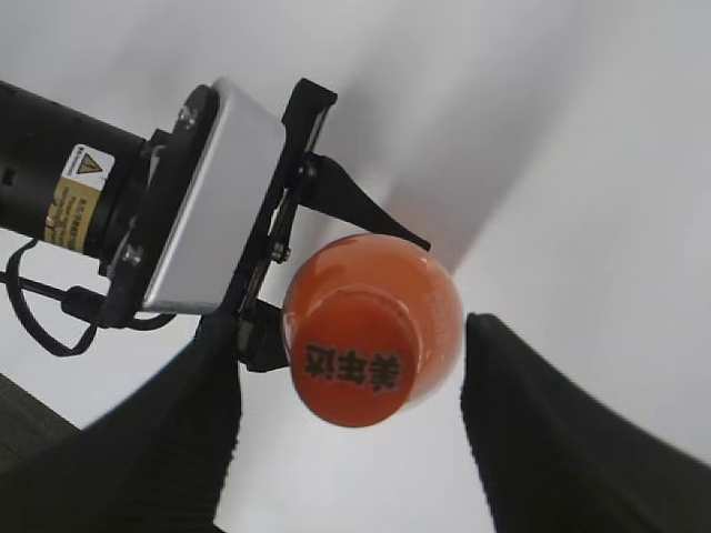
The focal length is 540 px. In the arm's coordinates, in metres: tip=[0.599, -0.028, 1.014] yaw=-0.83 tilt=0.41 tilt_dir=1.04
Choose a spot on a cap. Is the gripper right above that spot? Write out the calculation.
Cap: pixel (350, 362)
Where the gripper would land: (352, 360)
Offset right in the picture ≈ -0.001 m
Offset up in the picture ≈ 0.001 m
Picture right, in the arm's axes = (cos(yaw), sin(yaw)) = (cos(-0.83), sin(-0.83)) = (0.675, -0.738)
Picture up, in the arm's axes = (-sin(yaw), cos(yaw)) = (0.738, 0.675)
Move = offset right × picture right + offset up × picture up = -0.001 × (0.675, -0.738) + 0.001 × (0.738, 0.675) = (0.000, 0.001) m
Target = tip + move = (0.599, -0.028) + (0.000, 0.001) = (0.599, -0.027) m
Length of the move = √(0.000² + 0.001²) = 0.001 m
Lined up (within 0.02 m)? 0.001 < 0.02, so yes
